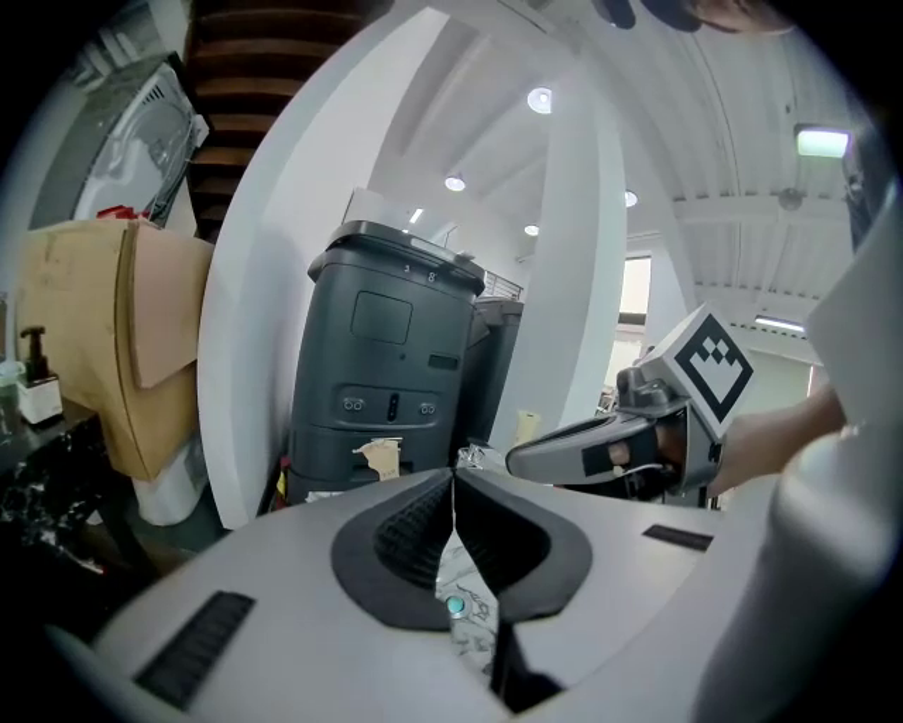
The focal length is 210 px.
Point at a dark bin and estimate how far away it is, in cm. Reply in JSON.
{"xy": [384, 345], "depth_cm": 57.7}
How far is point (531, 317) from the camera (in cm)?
65.8
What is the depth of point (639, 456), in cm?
10.7
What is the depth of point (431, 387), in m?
0.680
